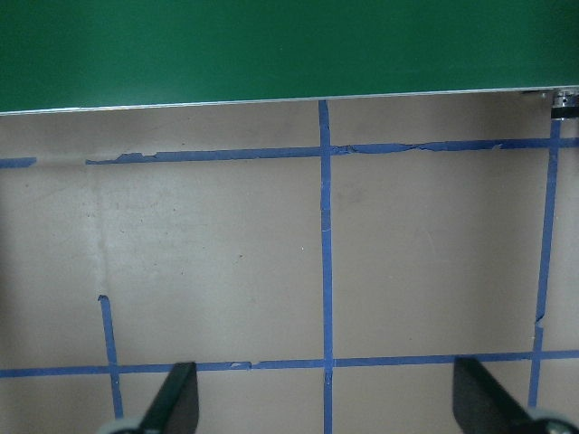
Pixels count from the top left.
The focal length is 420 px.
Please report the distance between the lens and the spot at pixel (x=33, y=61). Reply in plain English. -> 35.3 centimeters or so.
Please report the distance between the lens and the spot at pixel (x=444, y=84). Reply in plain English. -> 35.0 centimeters or so.
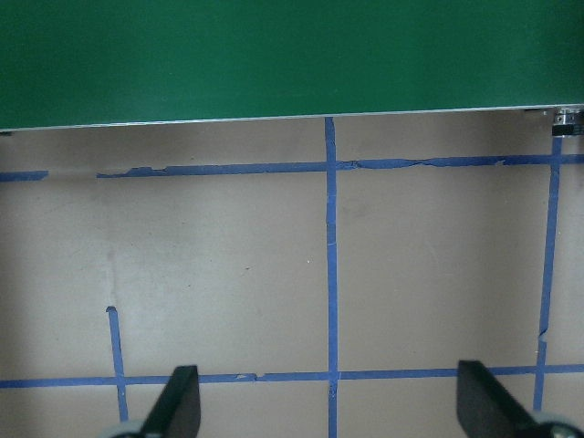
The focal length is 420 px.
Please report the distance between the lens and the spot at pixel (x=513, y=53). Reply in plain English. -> 35.8 centimeters or so.
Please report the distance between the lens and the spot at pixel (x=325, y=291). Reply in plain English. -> 46.7 centimeters or so.
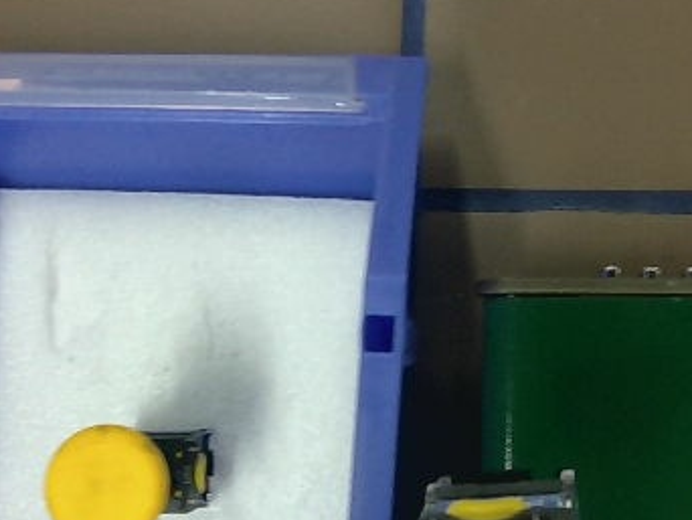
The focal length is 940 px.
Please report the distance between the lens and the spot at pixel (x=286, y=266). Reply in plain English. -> 37.4 centimeters or so.
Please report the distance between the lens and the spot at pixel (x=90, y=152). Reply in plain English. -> 37.1 centimeters or so.
